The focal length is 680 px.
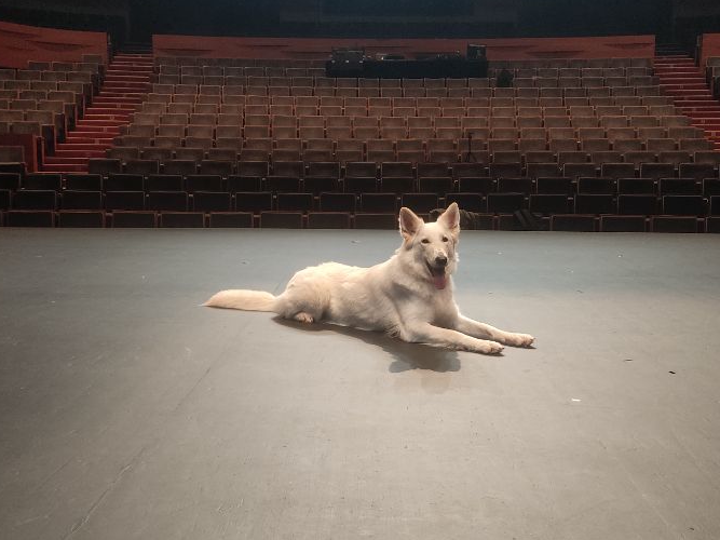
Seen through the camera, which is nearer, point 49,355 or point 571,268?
point 49,355

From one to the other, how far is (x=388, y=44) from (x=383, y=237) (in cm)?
865

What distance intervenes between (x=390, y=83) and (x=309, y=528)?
11279 mm

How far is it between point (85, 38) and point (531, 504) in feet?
46.6

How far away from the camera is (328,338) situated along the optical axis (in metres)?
2.57

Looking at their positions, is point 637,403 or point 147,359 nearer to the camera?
point 637,403

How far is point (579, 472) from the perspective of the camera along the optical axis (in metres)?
1.44

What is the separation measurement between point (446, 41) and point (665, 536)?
46.2 feet

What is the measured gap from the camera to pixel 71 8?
49.6 ft

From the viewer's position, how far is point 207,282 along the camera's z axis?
388cm

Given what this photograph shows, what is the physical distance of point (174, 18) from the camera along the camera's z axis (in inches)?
622

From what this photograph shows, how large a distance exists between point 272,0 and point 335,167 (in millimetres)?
9553

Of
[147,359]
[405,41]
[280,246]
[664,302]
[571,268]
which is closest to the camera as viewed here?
[147,359]

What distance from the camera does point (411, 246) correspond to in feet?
8.15

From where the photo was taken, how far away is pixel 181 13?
51.7 feet

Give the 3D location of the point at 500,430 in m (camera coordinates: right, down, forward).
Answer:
(0.34, 0.39, 1.68)

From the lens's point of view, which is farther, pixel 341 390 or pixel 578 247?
pixel 578 247

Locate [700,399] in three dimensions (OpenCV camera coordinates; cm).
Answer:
(96, 36, 194)

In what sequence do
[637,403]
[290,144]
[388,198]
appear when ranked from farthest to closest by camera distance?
[290,144], [388,198], [637,403]

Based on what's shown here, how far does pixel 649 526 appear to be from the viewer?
3.98 ft

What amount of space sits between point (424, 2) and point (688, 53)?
5.84 m

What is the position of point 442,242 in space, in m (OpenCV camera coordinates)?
(0.29, -0.10, 2.44)

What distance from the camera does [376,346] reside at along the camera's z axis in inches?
97.2
